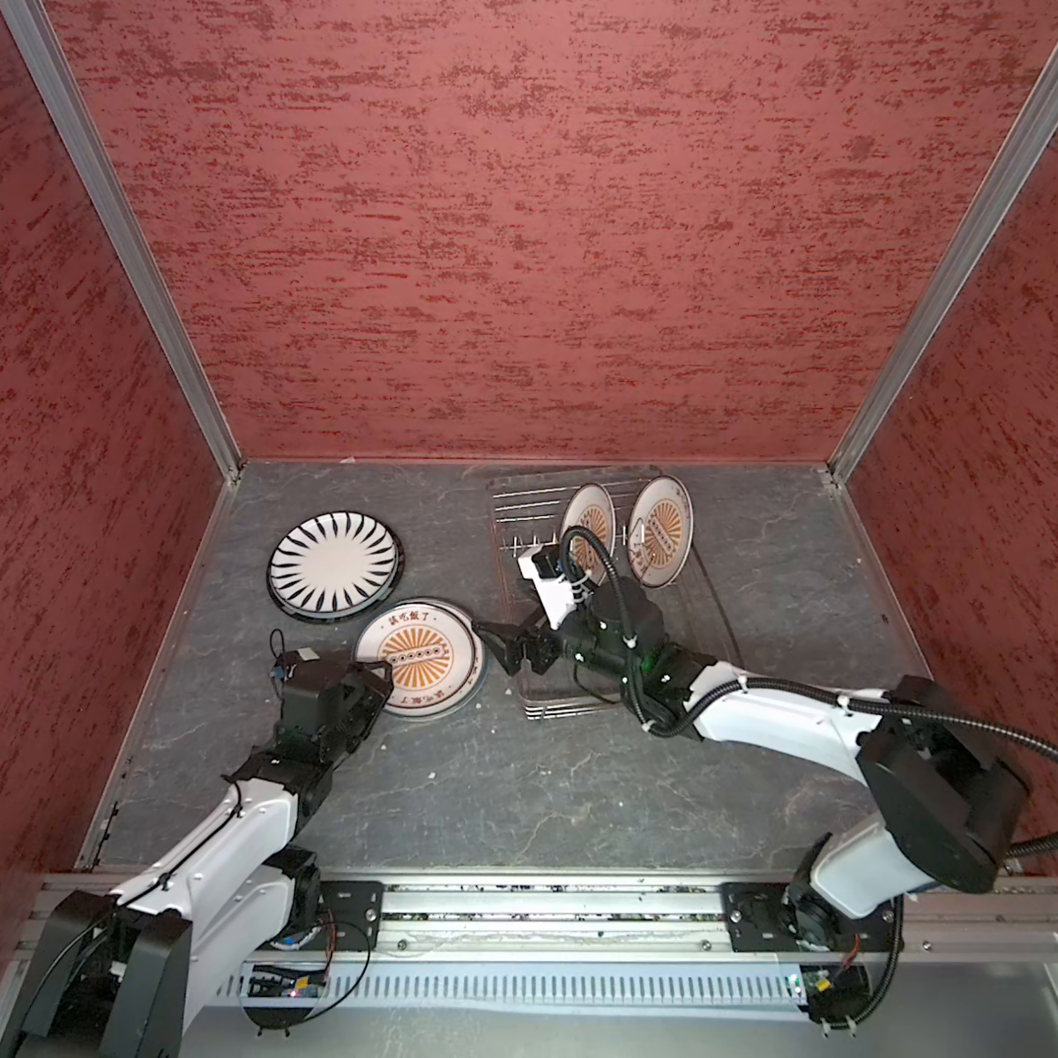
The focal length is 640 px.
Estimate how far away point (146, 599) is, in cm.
100.7
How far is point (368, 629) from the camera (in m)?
0.966
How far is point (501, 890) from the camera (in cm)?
78.2
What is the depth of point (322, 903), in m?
0.748
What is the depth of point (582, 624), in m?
0.729
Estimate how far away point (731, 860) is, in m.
0.804
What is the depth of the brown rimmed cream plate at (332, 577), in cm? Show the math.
True size: about 22.3 cm
Endpoints: (264, 577), (401, 577)
Size in the image = 401 - 264 = 137 px
Depth = focal length * true size / size in the image = 640 * 22.3 / 137 = 104.2 cm
